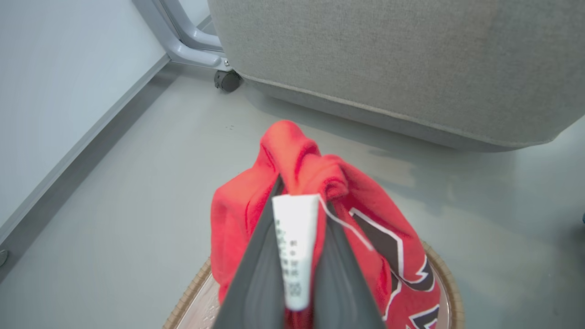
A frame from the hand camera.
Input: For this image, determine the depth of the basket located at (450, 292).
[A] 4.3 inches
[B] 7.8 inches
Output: [B]
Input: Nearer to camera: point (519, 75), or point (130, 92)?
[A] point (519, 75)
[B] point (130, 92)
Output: [A]
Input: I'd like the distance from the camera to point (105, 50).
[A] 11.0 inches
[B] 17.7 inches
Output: [B]
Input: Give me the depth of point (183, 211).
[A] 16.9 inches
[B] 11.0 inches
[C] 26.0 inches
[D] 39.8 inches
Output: [A]
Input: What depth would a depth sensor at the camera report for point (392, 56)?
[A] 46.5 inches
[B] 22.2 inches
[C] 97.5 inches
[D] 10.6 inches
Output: [D]
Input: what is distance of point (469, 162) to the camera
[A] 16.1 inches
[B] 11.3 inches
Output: [A]
